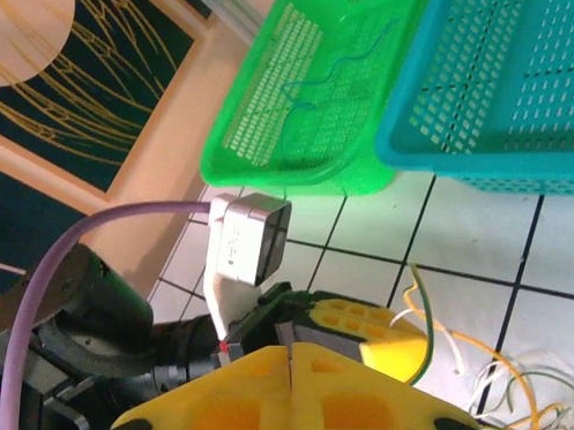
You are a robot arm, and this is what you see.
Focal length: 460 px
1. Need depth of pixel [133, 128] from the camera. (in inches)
28.8 inches
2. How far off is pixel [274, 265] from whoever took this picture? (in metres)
0.252 metres
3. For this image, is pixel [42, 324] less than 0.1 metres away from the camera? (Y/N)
N
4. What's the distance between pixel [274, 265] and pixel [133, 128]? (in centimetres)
56.4 centimetres
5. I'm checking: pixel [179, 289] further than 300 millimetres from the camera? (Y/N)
Y
